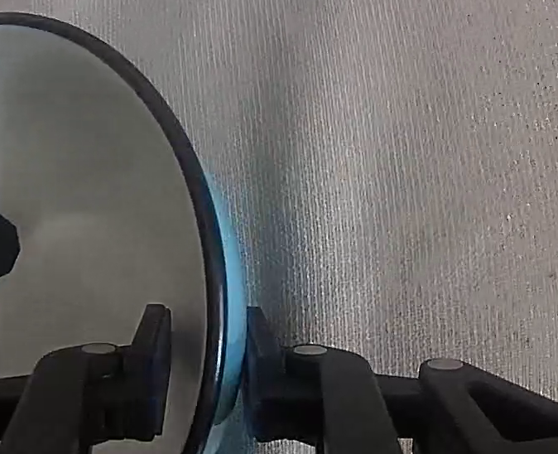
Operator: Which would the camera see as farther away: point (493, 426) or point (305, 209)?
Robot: point (305, 209)
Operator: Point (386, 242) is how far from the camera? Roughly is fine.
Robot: approx. 16cm
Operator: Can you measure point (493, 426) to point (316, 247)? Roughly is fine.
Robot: approx. 9cm
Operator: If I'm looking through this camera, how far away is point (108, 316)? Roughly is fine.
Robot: approx. 15cm
